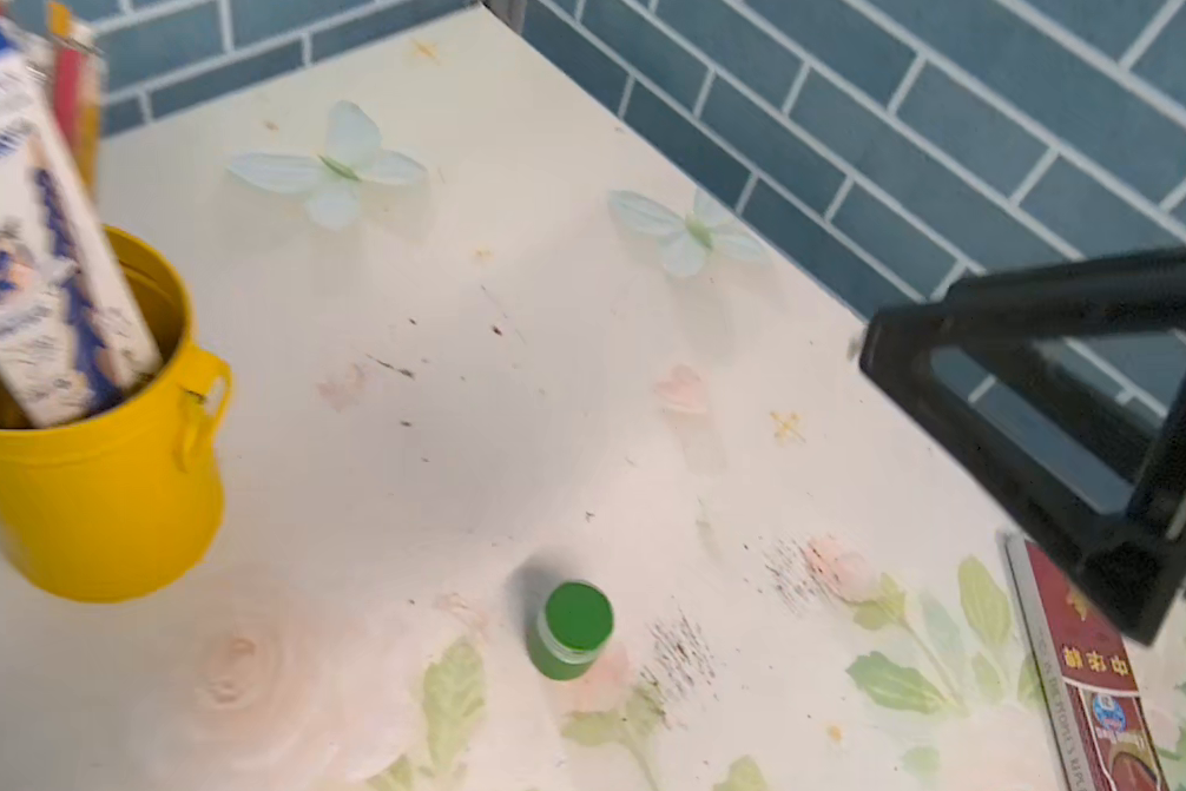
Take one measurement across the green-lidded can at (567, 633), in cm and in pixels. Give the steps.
Actual size: about 4.2 cm
Endpoints: (543, 672), (597, 589)
Size in the image = sqrt((597 - 543)^2 + (672 - 589)^2) = 99 px
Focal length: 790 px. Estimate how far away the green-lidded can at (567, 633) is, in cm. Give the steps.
Distance = focal length * actual size / size in the image = 790 * 4.2 / 99 = 33.5 cm
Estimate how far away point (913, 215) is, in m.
0.542
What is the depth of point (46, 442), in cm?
25.3
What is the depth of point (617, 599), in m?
0.393
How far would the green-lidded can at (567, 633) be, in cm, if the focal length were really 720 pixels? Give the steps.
Distance = focal length * actual size / size in the image = 720 * 4.2 / 99 = 30.5 cm
